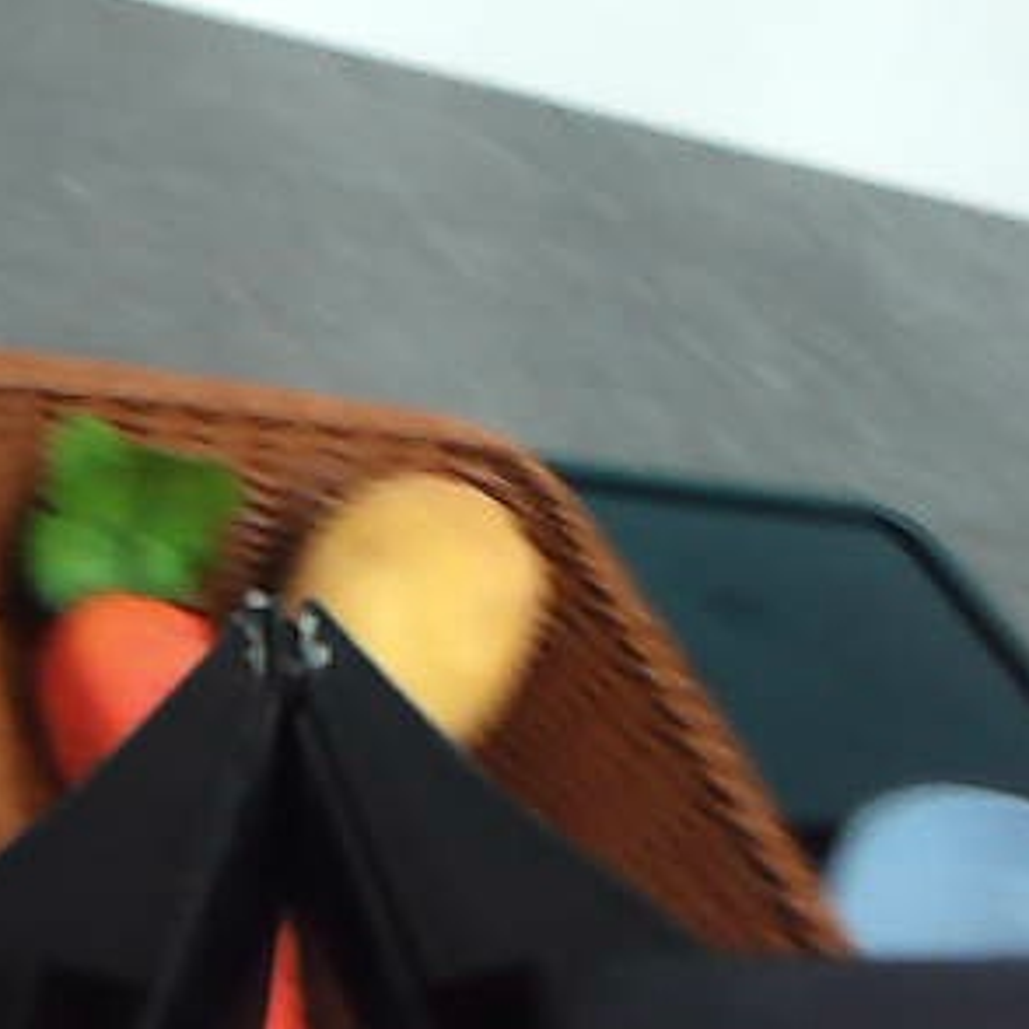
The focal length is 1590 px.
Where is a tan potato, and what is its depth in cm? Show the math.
Pixel: (425, 568)
Opposite edges: (339, 506), (527, 664)
Span in the image = √((527 - 339)² + (664 - 506)²) = 246 px
True span ≈ 5.9 cm
Depth = focal length × true span / span in the image = 1590 × 5.9 / 246 = 38.1 cm
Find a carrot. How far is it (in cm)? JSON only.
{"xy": [113, 656], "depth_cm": 34.0}
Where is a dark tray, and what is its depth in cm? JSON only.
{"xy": [855, 656], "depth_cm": 55.6}
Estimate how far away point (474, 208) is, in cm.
75.9
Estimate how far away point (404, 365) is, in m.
0.605
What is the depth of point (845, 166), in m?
1.014
